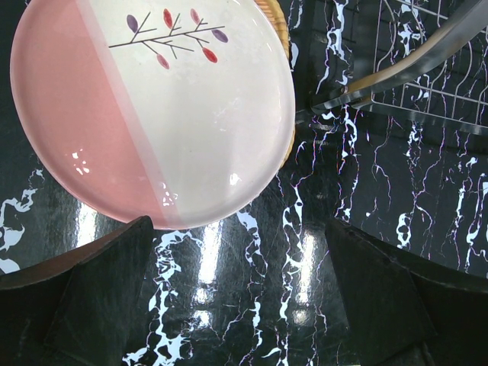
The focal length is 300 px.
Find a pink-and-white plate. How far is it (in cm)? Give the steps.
Position in the image: (155, 104)
Edge pixels: (19, 114), (293, 114)
Span in pixels = 293 - 19 = 274 px
Physical span ≈ 20.5 cm
Depth = focal length × physical span / span in pixels = 300 × 20.5 / 274 = 22.4 cm
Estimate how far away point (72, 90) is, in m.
0.21
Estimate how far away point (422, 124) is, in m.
0.39
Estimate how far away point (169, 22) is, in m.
0.23
